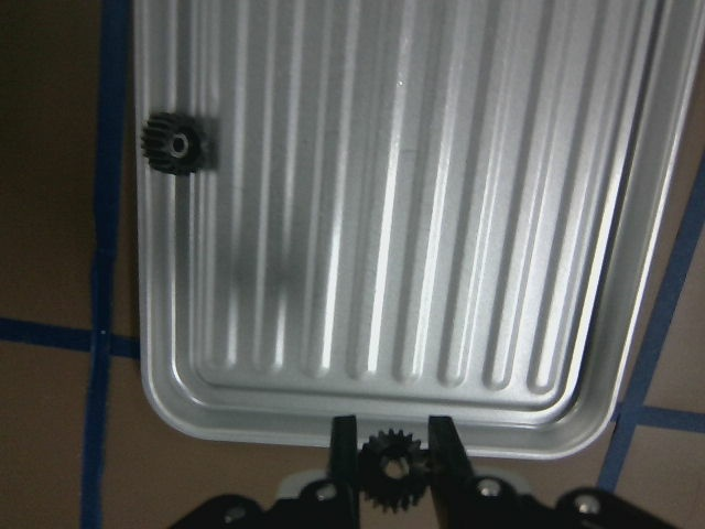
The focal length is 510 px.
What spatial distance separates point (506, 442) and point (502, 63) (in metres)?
0.161

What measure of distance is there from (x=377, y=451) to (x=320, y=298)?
91 millimetres

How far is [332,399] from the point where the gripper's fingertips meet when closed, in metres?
0.072

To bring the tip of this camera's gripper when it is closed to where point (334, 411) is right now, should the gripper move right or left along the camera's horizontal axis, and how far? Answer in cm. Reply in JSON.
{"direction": "left", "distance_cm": 2.1}

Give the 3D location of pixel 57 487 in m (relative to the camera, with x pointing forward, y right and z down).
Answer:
(0.238, -0.139, 0.104)

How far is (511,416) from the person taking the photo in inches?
9.20

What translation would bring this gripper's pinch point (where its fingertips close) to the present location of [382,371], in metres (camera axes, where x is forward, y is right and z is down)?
(0.066, 0.001, -0.010)

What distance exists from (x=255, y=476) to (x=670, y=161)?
224mm

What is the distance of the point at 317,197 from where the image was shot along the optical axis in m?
0.206

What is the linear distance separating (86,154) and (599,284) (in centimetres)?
21.8

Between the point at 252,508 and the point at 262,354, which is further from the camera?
the point at 262,354

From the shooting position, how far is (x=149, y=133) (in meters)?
0.183

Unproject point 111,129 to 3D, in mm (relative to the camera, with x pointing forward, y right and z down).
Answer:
(199, -95, -53)

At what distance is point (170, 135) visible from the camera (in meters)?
0.181

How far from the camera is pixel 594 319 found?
8.80 inches

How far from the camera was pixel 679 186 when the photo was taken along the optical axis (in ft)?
0.693

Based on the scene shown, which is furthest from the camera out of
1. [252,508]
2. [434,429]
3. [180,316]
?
[180,316]

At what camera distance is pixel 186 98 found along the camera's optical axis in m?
0.195

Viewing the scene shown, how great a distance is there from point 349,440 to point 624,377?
0.519 feet

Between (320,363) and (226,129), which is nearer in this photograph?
(226,129)

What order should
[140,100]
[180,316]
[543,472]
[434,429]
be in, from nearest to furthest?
[434,429] < [140,100] < [180,316] < [543,472]

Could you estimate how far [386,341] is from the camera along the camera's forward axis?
0.731ft

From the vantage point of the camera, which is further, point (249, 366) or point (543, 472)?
point (543, 472)

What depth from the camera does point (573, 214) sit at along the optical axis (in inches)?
8.33

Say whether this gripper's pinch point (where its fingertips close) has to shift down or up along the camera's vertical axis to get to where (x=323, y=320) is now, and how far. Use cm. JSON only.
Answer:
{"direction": "up", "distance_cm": 3.4}

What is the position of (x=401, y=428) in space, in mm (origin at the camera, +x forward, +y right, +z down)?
(232, 21, 74)

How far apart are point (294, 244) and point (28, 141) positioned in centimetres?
11.1
